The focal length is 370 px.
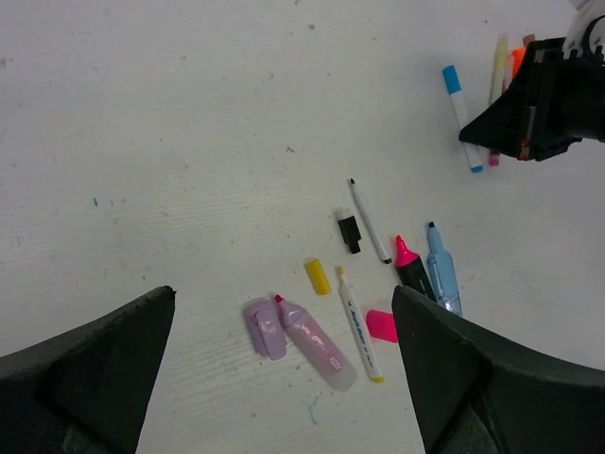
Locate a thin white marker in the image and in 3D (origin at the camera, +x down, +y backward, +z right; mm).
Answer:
(357, 322), at (82, -328, 44)

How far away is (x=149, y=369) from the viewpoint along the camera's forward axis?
0.12 metres

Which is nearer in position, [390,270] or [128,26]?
[128,26]

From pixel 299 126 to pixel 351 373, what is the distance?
222mm

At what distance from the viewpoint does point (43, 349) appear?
0.272 ft

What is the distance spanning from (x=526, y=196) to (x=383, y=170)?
211 millimetres

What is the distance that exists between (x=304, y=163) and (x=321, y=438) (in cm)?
23.9

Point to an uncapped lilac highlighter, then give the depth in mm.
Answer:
[321, 345], 307 mm

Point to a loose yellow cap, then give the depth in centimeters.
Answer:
[318, 275], 31.9 centimeters

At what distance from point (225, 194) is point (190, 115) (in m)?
0.07

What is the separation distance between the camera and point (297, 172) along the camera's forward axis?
32.7 centimetres

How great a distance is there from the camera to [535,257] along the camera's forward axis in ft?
1.46

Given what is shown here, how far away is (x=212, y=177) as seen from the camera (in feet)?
0.97

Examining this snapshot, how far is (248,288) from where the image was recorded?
0.30m

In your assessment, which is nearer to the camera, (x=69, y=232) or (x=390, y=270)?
(x=69, y=232)

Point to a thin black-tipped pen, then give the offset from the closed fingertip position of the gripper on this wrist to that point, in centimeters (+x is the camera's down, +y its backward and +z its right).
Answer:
[369, 222], offset (-3.1, -19.9, 6.5)

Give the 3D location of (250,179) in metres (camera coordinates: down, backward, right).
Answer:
(-0.042, -0.309, -0.049)

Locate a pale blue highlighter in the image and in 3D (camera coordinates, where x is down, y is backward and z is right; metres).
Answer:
(440,274), at (0.045, -0.367, 0.132)

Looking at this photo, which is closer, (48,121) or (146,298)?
(146,298)

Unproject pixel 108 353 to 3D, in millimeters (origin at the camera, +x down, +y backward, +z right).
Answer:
(32, -93, -51)

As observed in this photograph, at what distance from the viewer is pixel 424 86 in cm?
39.8

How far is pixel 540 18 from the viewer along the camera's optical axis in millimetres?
493
